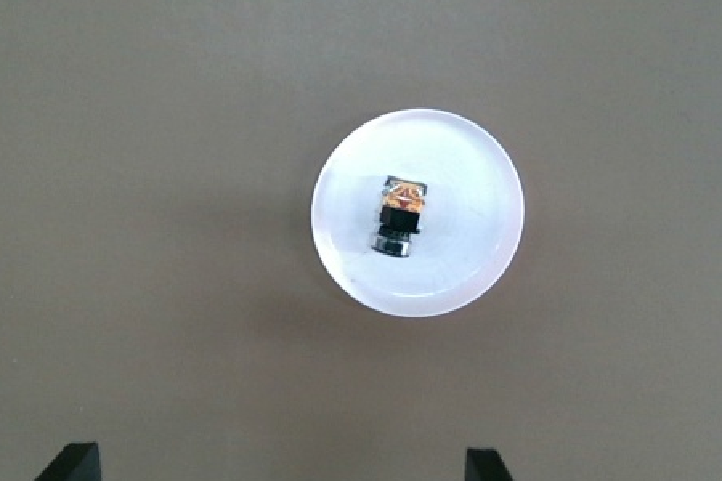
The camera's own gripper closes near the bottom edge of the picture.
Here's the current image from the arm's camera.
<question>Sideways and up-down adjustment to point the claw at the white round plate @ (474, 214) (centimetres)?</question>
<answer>14.4 cm to the right, 3.4 cm up</answer>
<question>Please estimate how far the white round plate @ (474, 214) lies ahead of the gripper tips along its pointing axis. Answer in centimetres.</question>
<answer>40.1 cm</answer>
